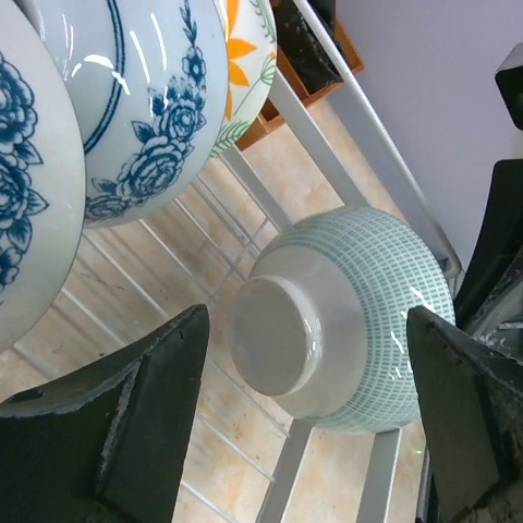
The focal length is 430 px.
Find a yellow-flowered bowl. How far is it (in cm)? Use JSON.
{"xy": [252, 43], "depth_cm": 18.2}
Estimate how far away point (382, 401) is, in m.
0.167
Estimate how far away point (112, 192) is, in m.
0.136
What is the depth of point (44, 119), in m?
0.094
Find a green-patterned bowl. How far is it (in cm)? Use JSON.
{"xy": [317, 321], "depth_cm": 16.1}
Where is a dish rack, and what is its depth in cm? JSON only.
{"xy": [202, 244], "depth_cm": 29.2}
